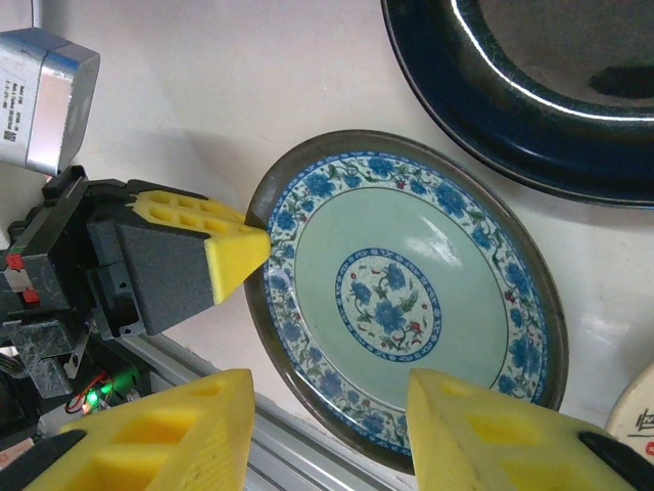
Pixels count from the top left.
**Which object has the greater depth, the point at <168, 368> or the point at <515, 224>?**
the point at <168, 368>

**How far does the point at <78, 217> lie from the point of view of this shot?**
6.5 inches

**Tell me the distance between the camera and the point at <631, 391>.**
4.7 inches

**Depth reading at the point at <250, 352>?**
10.2 inches

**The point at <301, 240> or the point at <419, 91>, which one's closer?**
the point at <419, 91>

